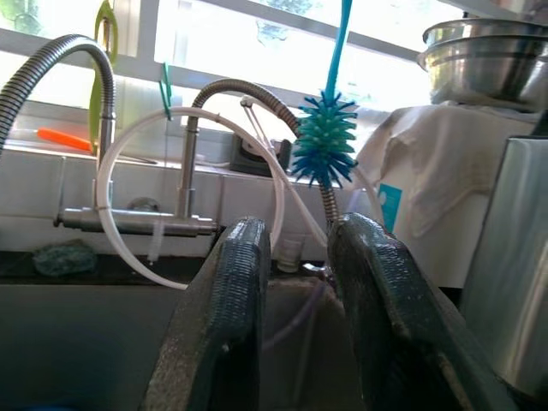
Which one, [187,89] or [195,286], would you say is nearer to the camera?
[195,286]

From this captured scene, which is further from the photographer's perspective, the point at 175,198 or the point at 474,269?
the point at 175,198

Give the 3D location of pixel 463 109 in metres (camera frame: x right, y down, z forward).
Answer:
(0.223, -0.116, 0.410)

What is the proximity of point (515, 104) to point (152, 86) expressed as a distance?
438mm

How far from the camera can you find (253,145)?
419 millimetres

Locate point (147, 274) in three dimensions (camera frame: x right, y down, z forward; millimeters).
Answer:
(-147, 78, 387)

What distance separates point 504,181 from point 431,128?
0.111 metres

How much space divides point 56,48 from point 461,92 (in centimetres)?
43.7

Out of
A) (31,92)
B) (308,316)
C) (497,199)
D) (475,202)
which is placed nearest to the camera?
(31,92)

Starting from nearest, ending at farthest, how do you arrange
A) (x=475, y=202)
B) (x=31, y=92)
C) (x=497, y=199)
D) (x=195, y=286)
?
(x=195, y=286) → (x=31, y=92) → (x=497, y=199) → (x=475, y=202)

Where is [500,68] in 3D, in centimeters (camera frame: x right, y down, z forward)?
(25.9, -16.0, 39.7)

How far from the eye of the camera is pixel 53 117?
45.4 centimetres

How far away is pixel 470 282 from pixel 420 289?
0.338m

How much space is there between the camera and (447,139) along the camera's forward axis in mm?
402

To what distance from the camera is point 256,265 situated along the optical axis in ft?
0.242

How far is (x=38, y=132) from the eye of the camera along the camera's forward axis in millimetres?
432

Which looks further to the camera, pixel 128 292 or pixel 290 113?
pixel 128 292

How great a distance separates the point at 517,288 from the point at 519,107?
222mm

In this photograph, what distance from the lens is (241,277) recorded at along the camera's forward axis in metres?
0.067

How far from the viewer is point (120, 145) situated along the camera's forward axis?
0.384m

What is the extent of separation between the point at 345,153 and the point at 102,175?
26.5cm

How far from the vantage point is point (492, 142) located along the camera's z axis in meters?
0.393

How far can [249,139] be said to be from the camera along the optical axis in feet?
1.363
